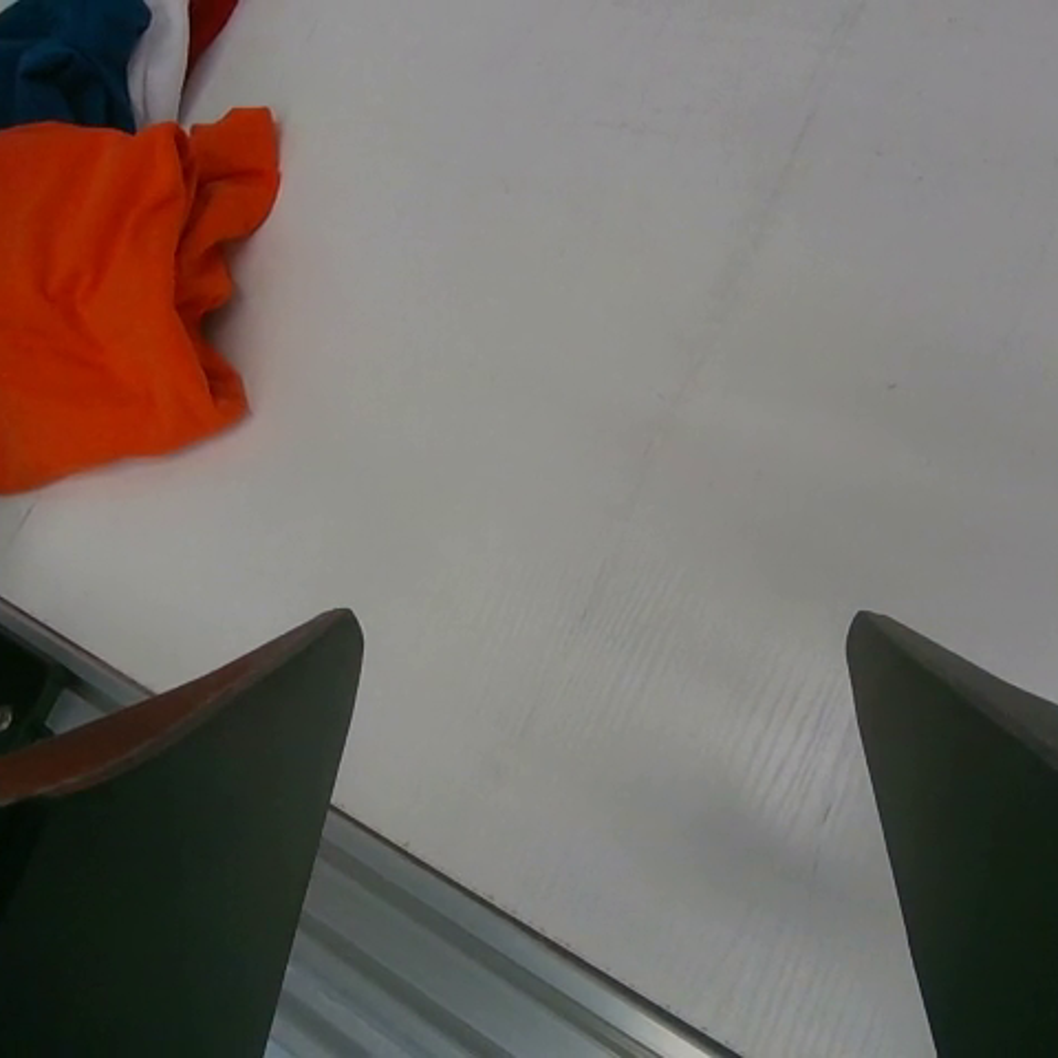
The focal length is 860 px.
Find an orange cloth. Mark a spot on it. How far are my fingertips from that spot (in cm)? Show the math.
Where the fingertips would meet: pixel (596, 642), depth ~ 14.9 cm
Orange cloth: pixel (60, 247), depth ~ 44.2 cm
Ahead = object depth - fingertip depth = 44.2 - 14.9 = 29.3 cm
Right of the fingertips ~ -28.1 cm
Down from the fingertips ~ -17.0 cm
Straight-line distance = sqrt(ahead**2 + right**2 + down**2) = sqrt(29.3**2 + (-28.1)**2 + (-17.0)**2) = 44.0 cm
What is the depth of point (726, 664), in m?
0.342
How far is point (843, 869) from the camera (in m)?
0.307
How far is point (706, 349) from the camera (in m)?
0.384
